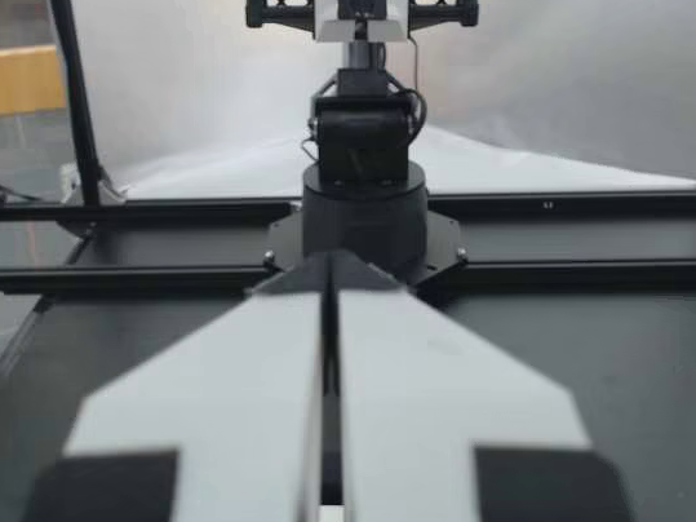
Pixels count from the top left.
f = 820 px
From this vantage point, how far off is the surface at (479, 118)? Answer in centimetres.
118.8
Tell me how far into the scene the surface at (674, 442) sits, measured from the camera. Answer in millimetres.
582
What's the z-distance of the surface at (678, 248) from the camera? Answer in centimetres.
85.2
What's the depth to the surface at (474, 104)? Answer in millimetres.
1182
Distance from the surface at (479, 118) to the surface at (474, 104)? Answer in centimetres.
2.2
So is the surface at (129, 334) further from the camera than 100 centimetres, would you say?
no
